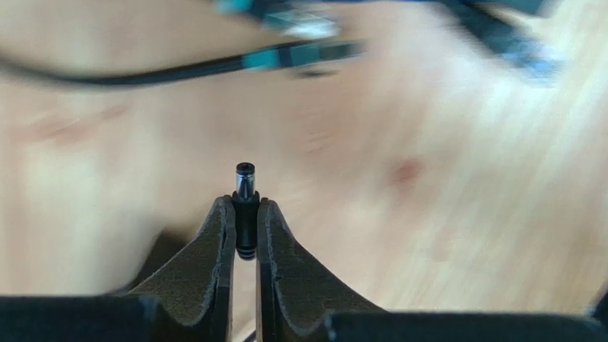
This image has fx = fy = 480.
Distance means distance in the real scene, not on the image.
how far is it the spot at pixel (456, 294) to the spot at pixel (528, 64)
~13 centimeters.
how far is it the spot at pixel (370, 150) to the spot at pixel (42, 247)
~20 centimeters.
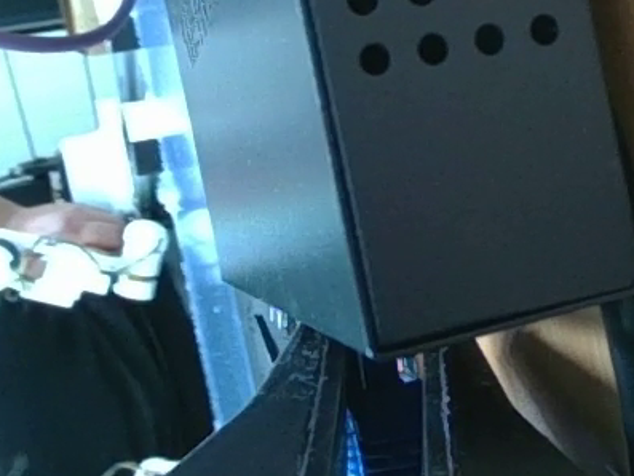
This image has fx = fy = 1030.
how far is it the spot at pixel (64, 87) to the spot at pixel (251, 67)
~461 centimeters.
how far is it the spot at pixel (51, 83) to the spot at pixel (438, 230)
~465 centimeters.
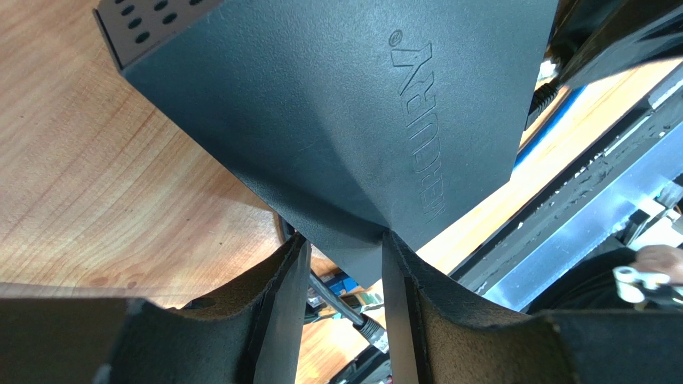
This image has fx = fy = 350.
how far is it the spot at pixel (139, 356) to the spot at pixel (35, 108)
~8 centimeters.
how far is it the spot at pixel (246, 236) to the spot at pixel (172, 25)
~10 centimeters.
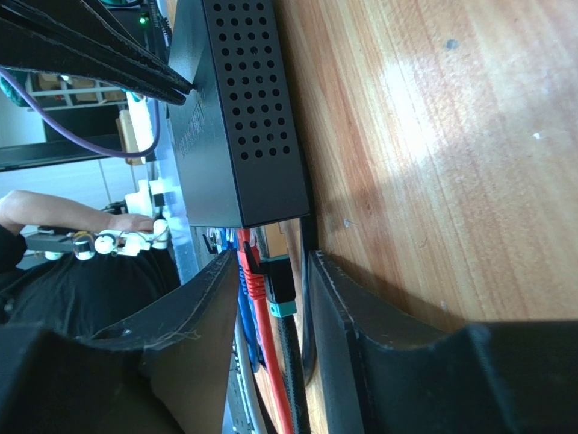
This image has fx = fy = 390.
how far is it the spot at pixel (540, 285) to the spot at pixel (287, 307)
~9 centimeters.
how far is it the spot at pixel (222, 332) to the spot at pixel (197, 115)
~10 centimeters.
